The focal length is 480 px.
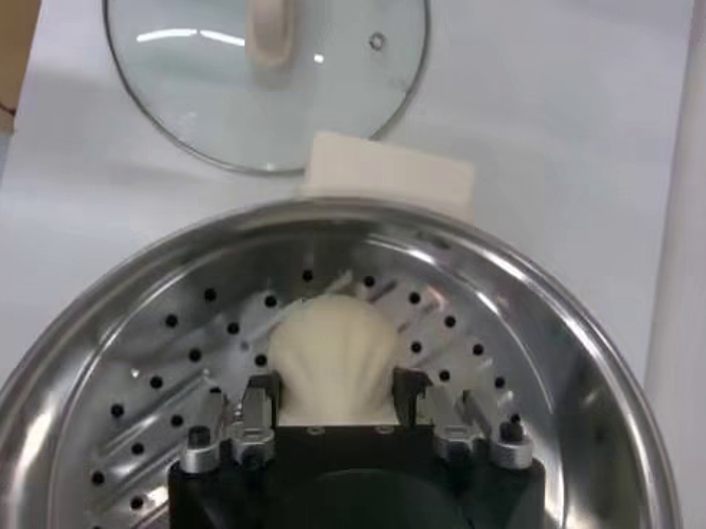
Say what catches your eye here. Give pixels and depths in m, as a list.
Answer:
- baozi (335, 352): 0.233 m

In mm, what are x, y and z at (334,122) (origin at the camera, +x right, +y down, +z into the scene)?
(-17, -121, 410)

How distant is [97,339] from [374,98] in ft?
0.989

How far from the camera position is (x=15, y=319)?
0.365m

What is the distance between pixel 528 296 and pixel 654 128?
341 millimetres

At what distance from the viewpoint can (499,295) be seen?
0.239 meters

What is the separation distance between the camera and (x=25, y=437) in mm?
189

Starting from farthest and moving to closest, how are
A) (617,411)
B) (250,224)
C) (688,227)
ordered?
(688,227)
(617,411)
(250,224)

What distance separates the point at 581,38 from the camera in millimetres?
456

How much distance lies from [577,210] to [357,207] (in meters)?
0.318

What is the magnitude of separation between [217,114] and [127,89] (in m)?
0.080

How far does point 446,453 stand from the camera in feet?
0.490

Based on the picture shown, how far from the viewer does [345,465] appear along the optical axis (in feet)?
0.471

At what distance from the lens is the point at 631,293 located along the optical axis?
0.445m

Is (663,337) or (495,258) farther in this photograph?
(663,337)

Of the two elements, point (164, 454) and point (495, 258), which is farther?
point (164, 454)

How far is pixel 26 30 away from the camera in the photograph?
1.080 meters

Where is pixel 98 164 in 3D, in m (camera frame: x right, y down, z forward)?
(-0.213, -0.083, 0.383)
